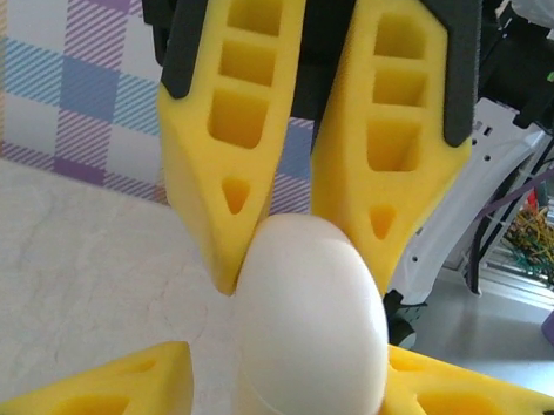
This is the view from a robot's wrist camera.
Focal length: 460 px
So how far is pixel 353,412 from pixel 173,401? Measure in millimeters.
A string stretched from pixel 353,412 to pixel 173,401 would measure 30 mm.
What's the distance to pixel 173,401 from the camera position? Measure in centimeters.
In this image, the depth of pixel 173,401 is roughly 7.5 cm.
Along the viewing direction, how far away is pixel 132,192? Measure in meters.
The range from the camera to pixel 132,192 is 0.799 m.
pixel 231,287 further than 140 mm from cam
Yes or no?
no
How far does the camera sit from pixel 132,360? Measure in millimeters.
The estimated depth of pixel 132,360 from the camera is 79 mm.
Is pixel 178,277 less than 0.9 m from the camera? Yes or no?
yes
